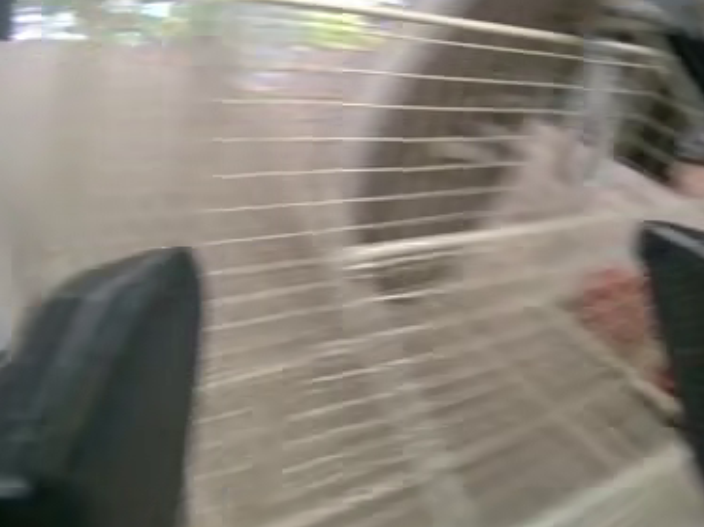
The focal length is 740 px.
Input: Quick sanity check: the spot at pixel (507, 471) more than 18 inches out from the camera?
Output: No
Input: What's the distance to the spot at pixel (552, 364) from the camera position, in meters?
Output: 0.423 meters
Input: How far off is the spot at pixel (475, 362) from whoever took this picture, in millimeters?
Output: 403 millimeters
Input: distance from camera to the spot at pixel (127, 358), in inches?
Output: 2.7 inches
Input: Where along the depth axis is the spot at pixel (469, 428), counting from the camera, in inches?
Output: 14.1 inches
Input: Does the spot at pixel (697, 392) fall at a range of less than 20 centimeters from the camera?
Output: Yes
